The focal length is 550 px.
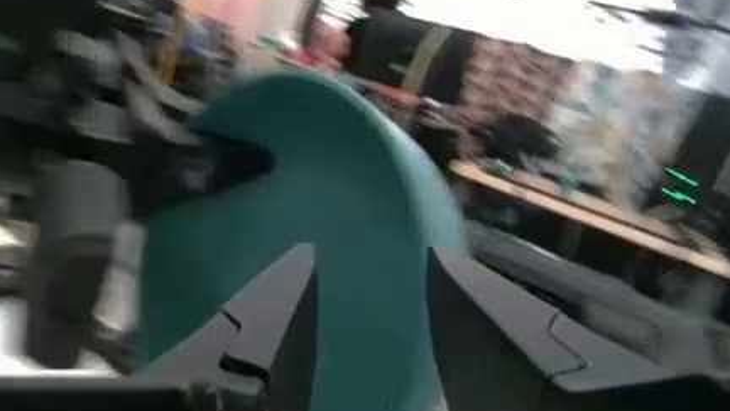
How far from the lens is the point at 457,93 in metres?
3.017

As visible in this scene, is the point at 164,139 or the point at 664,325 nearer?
the point at 164,139

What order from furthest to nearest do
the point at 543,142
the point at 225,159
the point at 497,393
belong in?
the point at 543,142 > the point at 225,159 > the point at 497,393

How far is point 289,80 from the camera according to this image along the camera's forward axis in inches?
9.17

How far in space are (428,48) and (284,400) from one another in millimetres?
2927

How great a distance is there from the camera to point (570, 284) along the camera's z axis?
2.493 metres

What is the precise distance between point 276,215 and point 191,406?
0.714 ft

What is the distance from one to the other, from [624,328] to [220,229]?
2809mm

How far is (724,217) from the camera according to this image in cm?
291.9

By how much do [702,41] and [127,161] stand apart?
173.66 inches

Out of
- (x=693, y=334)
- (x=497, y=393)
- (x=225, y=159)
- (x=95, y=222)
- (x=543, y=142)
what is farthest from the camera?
(x=543, y=142)

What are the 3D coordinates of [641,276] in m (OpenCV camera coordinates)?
(1.297, 0.330, 2.710)

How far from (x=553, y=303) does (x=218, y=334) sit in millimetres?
2609

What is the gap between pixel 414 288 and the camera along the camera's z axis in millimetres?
206

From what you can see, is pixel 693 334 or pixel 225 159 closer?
pixel 225 159

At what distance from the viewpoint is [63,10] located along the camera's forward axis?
0.596 ft

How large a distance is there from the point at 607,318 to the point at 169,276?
279.9 cm

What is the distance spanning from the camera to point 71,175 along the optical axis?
0.178 m

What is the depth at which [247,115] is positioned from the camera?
246mm

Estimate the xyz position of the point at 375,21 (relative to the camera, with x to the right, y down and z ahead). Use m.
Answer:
(0.054, -0.988, 2.874)

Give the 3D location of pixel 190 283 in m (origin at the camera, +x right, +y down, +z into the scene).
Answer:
(-0.082, 0.036, 0.248)

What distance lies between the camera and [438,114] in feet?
9.752

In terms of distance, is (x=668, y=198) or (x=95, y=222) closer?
(x=95, y=222)
